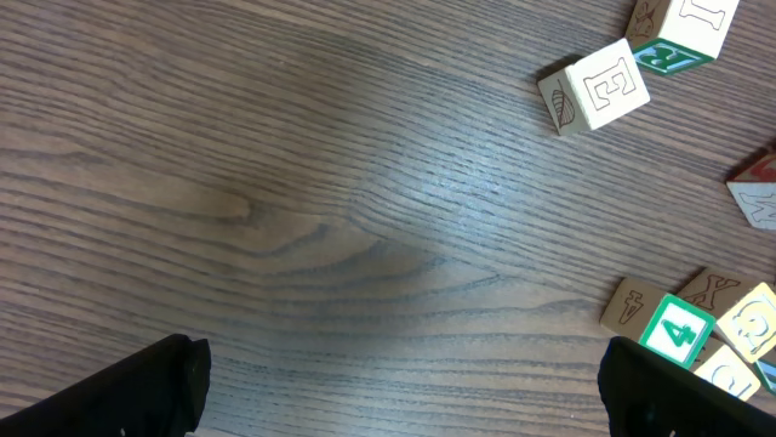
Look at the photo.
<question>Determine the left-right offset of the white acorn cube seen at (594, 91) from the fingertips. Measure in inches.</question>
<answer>3.6 in right</answer>
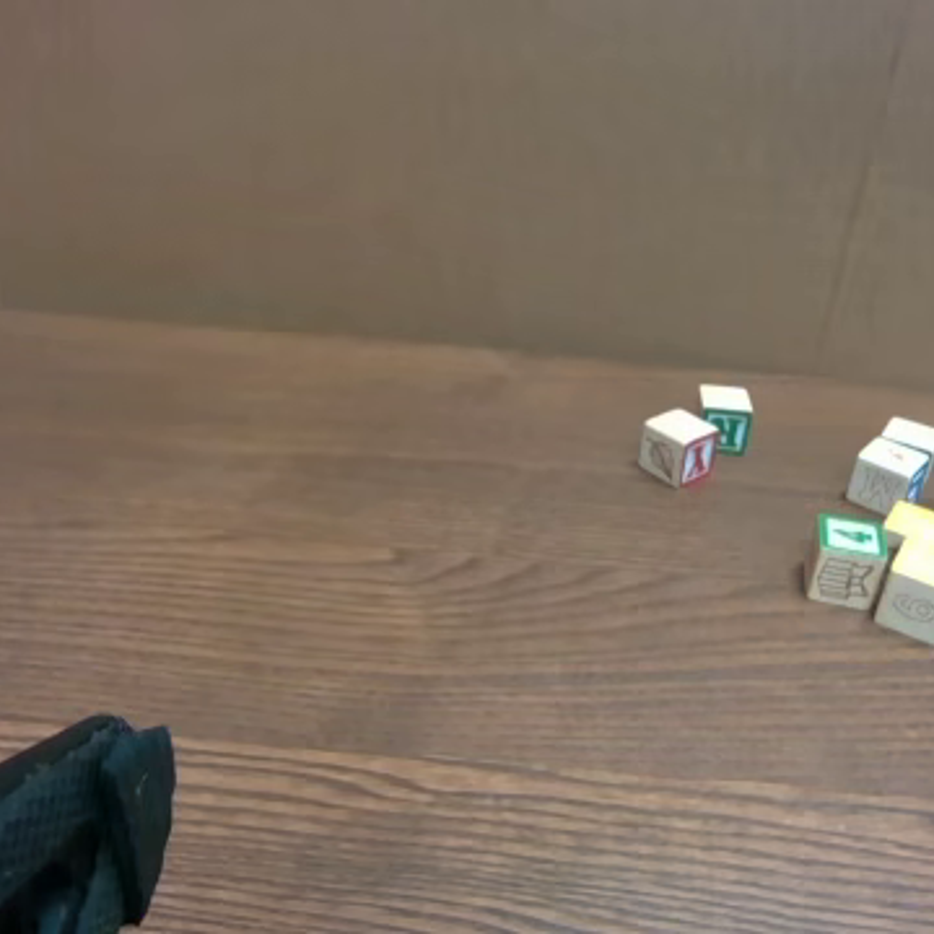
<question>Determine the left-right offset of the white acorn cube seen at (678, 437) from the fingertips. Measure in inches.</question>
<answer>2.6 in right</answer>
